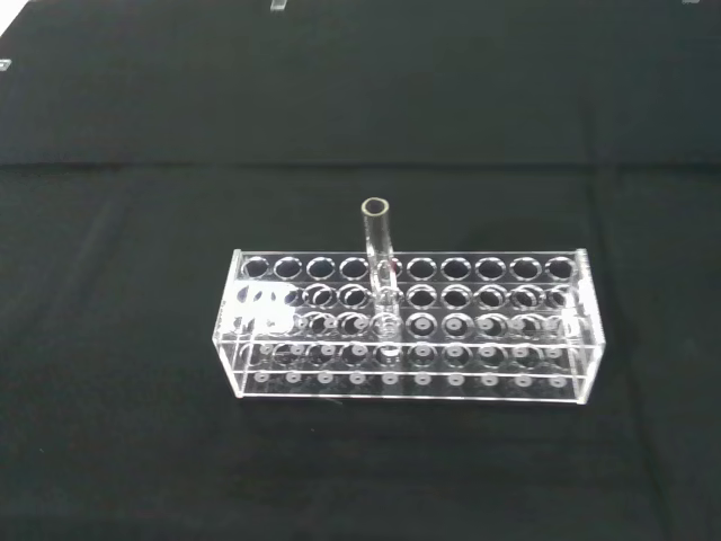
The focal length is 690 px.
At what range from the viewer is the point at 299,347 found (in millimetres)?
475

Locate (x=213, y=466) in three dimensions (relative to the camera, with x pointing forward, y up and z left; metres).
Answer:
(0.471, -0.132, 0.102)

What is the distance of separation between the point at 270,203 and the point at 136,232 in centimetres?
12.3

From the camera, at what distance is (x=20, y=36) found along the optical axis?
0.869 meters

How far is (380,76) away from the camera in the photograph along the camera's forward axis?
76.6 centimetres

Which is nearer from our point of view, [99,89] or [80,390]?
[80,390]

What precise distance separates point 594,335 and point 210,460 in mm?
268

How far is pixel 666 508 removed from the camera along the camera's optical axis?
0.433 meters

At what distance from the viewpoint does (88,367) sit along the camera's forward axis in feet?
1.743

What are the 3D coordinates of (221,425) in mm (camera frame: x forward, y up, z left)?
(491, -109, 101)

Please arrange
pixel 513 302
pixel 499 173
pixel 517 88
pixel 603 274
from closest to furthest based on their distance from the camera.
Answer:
pixel 513 302 < pixel 603 274 < pixel 499 173 < pixel 517 88

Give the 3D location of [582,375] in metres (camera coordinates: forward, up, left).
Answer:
(0.456, -0.069, -0.144)

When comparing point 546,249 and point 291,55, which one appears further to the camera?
point 291,55

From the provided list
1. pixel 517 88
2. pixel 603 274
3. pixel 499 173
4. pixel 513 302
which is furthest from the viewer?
pixel 517 88

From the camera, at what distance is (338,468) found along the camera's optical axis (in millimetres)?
464

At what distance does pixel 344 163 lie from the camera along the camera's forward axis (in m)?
0.672

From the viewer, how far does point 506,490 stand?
0.447 meters

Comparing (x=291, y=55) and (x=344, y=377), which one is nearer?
(x=344, y=377)

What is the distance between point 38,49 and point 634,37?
2.311 feet

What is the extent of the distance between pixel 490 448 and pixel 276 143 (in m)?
0.382

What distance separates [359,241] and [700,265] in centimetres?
27.8

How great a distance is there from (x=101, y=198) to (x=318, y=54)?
0.996 feet

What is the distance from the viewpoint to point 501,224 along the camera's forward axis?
23.75 inches
